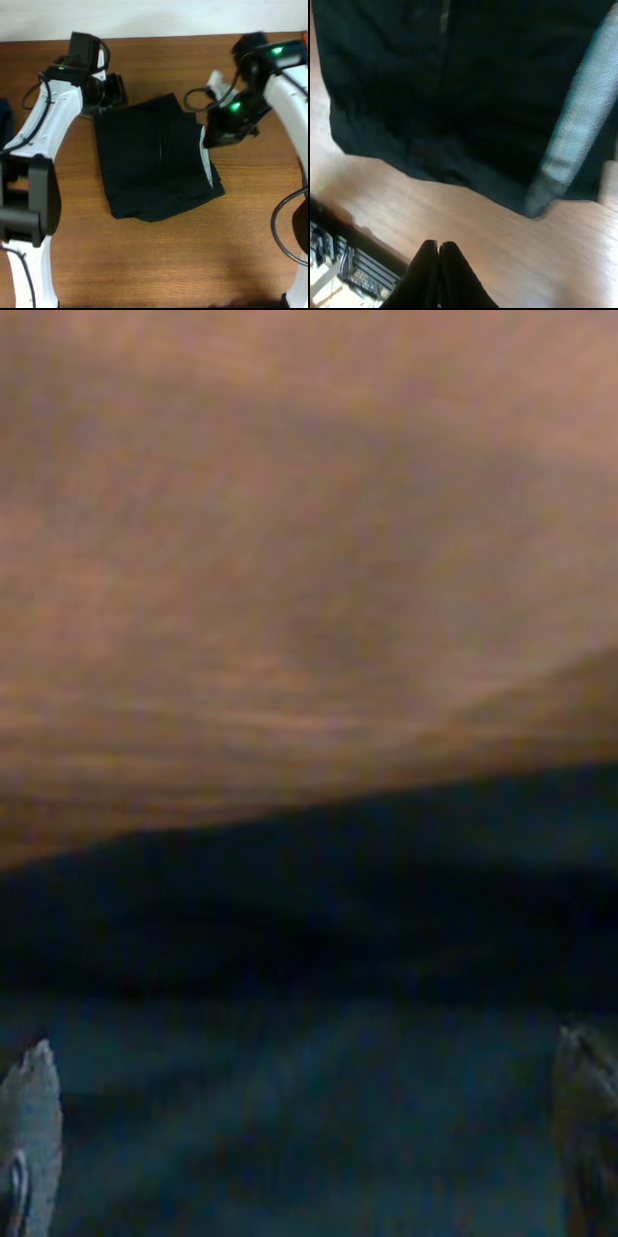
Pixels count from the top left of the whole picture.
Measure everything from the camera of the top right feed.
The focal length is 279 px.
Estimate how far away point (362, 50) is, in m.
0.30
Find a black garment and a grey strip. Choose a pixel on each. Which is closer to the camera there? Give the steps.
Black garment: at (458, 85), depth ≈ 25.6 cm
Grey strip: at (587, 102), depth ≈ 20.5 cm
Depths: 20.5 < 25.6
Closer to the camera: grey strip
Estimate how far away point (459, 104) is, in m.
0.26
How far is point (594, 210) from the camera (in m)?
0.24
